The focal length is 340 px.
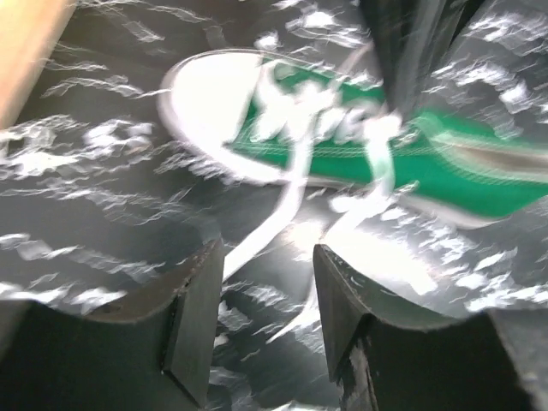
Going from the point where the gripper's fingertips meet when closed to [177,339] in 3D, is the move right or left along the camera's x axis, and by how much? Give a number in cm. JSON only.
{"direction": "left", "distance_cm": 2.1}

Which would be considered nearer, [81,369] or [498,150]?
[81,369]

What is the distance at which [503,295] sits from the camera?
0.247 meters

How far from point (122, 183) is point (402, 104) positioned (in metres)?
0.197

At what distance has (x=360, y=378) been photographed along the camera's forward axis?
0.239 feet

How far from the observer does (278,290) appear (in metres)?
0.238

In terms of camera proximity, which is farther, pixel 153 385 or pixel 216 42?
pixel 216 42

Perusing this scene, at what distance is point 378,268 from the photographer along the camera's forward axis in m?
0.245

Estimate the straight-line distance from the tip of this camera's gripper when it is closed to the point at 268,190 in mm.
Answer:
107

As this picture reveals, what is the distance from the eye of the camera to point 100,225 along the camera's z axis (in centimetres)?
23.8

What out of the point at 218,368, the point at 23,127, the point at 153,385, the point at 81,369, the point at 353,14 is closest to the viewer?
the point at 81,369

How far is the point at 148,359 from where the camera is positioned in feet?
0.200

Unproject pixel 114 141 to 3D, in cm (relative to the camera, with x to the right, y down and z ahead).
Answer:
(-12.2, -5.0, 25.1)

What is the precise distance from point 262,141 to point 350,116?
0.185 ft

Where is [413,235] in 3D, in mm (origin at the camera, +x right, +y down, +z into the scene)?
(105, 20, 251)

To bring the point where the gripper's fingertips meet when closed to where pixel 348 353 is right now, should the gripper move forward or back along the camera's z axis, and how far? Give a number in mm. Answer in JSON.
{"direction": "back", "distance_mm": 65}

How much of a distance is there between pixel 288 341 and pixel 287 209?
0.306 ft

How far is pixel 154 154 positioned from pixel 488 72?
28.5cm

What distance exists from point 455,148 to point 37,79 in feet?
1.006

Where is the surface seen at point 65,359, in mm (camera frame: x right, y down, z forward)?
(-27, 19, 42)

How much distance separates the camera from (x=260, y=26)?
10.89 inches

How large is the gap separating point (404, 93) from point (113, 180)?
20.4 centimetres

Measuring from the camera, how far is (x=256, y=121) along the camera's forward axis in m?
0.208

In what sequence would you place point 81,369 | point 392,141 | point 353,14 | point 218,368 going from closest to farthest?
point 81,369 < point 392,141 < point 218,368 < point 353,14

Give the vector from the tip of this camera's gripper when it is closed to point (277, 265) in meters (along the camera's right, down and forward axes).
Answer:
(0.004, 0.022, 0.092)

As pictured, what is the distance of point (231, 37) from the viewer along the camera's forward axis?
10.75 inches

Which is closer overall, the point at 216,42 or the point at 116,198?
the point at 116,198
